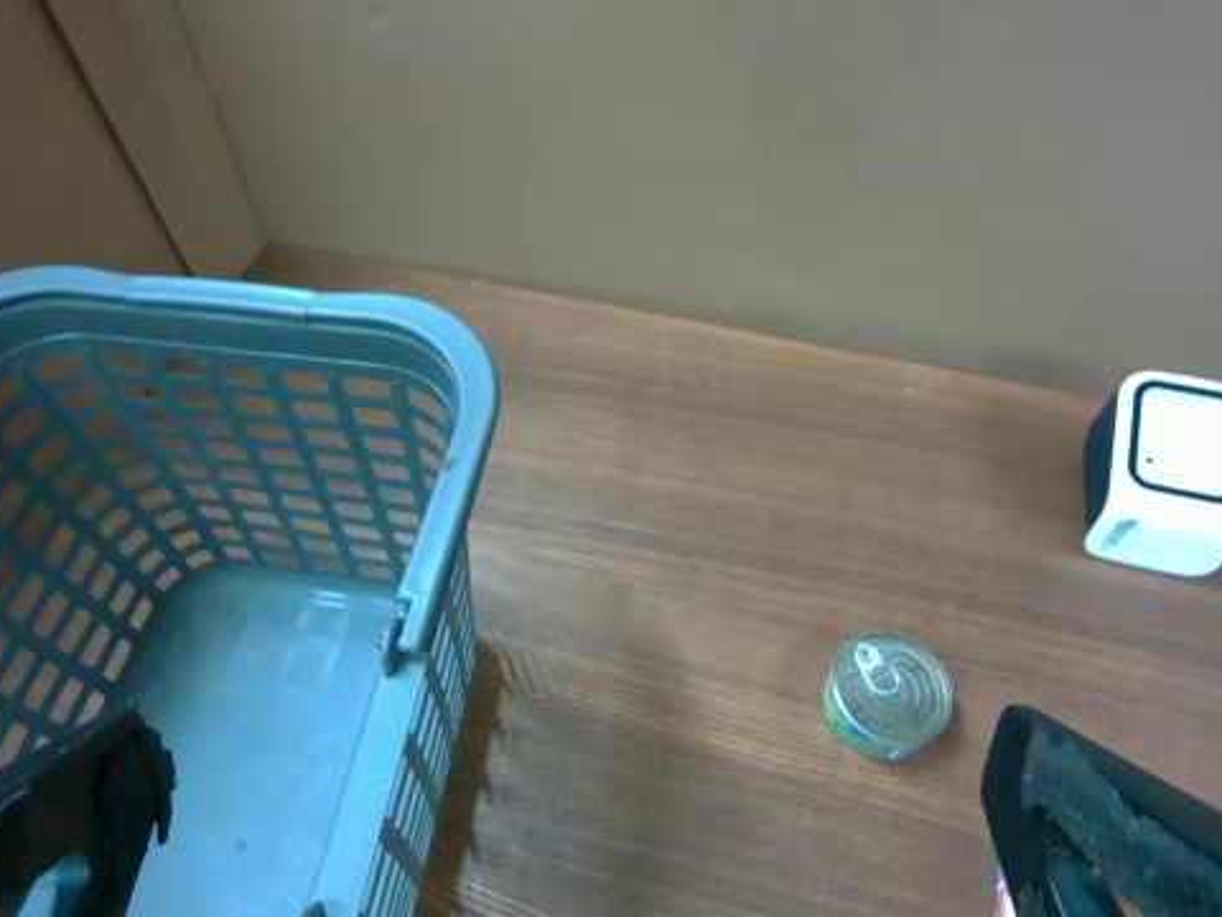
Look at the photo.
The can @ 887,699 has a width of 0.08 m.
